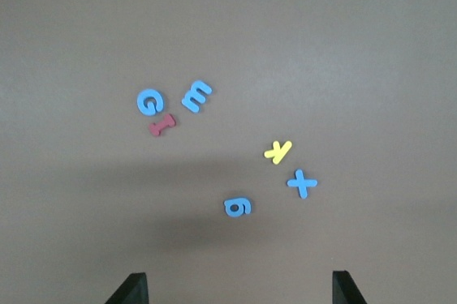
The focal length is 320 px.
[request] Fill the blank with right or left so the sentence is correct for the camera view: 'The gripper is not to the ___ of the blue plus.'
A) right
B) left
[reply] A
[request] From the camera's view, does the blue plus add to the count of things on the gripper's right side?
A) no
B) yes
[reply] B
